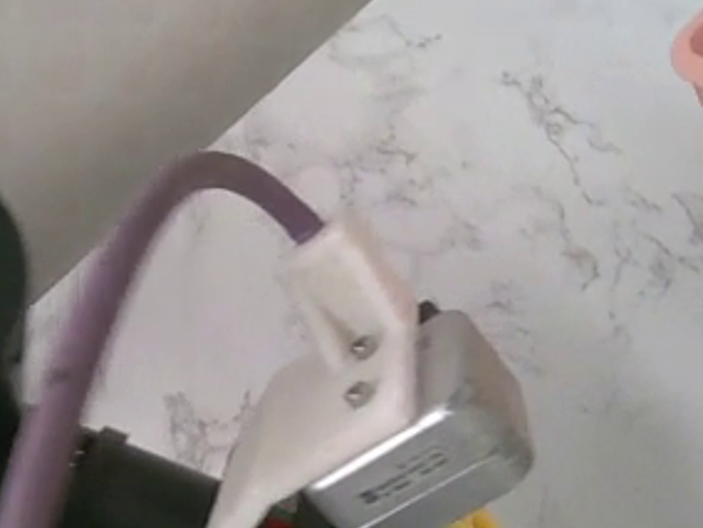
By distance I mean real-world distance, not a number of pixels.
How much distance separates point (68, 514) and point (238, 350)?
1.070 ft

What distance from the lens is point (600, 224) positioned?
1.574ft

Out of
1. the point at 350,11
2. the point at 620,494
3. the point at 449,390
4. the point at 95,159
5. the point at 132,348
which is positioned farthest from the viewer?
the point at 350,11

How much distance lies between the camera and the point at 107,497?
0.222 meters

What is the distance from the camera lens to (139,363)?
1.888ft

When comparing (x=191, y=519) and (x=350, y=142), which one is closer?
(x=191, y=519)

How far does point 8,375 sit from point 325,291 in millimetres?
74

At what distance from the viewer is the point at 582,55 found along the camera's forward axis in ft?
1.804

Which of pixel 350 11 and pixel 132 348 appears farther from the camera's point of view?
pixel 350 11

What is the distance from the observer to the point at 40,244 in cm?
71.1

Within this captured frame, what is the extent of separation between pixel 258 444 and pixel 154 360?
0.372 m

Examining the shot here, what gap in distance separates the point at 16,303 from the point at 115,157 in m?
0.557

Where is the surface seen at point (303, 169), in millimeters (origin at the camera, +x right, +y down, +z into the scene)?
(-31, -57, 605)

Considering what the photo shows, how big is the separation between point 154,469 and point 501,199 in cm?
32.0

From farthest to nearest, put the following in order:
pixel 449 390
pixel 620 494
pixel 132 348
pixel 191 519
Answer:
pixel 132 348 > pixel 620 494 > pixel 191 519 > pixel 449 390

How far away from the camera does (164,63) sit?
2.253 ft

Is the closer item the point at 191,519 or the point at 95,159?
the point at 191,519

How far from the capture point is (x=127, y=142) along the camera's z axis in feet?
2.309

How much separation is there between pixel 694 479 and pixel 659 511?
0.018 meters

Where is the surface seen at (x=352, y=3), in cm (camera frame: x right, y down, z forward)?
(-0.1, -18.9, 74.1)

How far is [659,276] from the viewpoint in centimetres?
44.9

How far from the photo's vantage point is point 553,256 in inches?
18.98

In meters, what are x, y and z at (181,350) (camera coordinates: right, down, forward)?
(-0.100, 0.051, 0.564)
